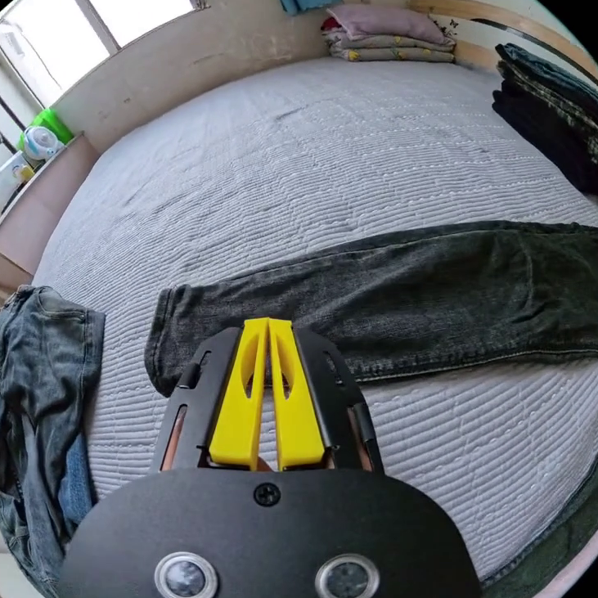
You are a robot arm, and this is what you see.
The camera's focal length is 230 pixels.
### Guess how far pixel (174,171) is from the lens. [centimeters] No need to be exact.
53

### Estimate the distance from the camera to pixel (83,180). [centimeters] No need to be exact.
99

### Quick one: depth of pixel (324,261) in centimeters? No need to be exact.
26

### Looking at this photo, would you say pixel (335,297) is nearer to the camera than pixel (355,198)?
Yes.

